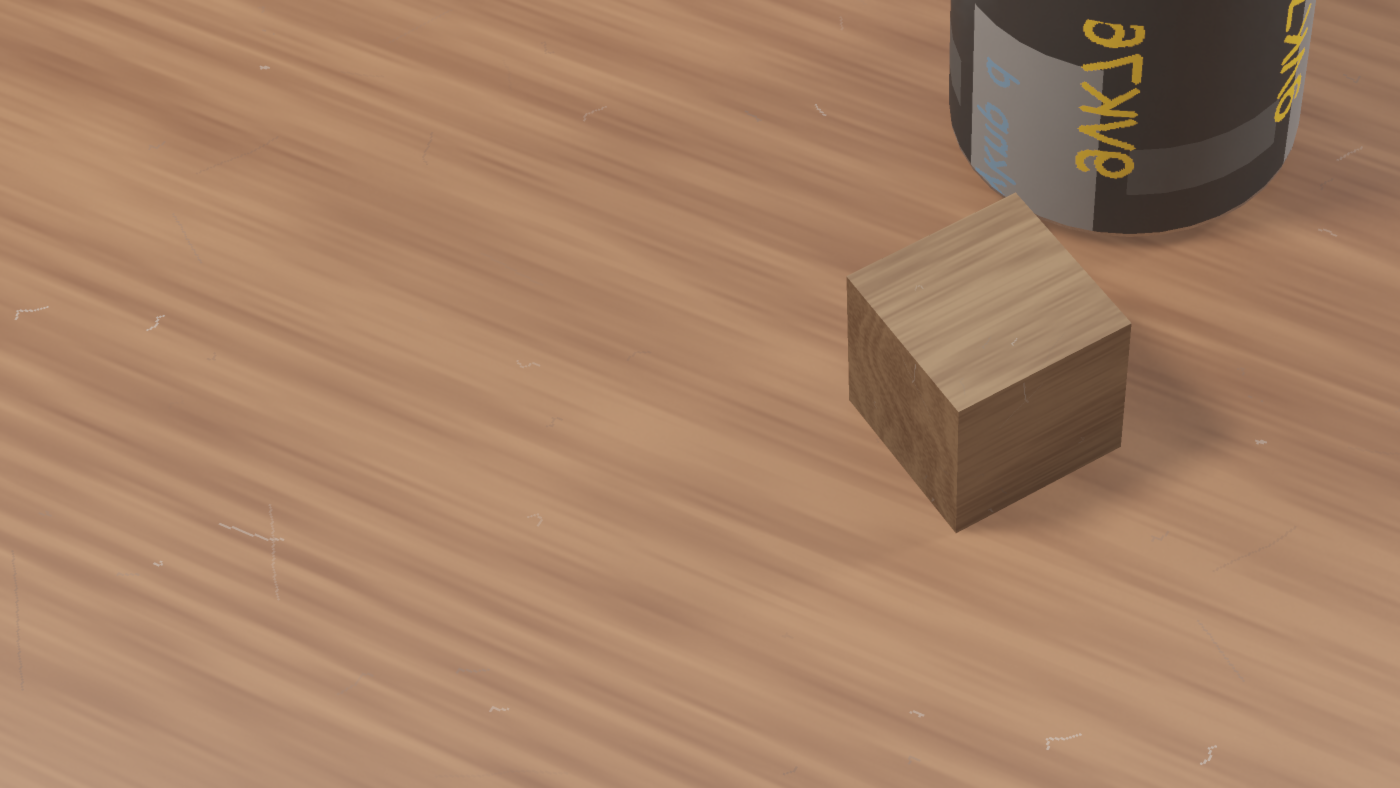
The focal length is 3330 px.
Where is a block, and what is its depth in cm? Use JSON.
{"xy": [987, 361], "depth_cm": 62.4}
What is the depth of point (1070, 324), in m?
0.63
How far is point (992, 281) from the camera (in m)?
0.64
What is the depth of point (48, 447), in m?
0.67
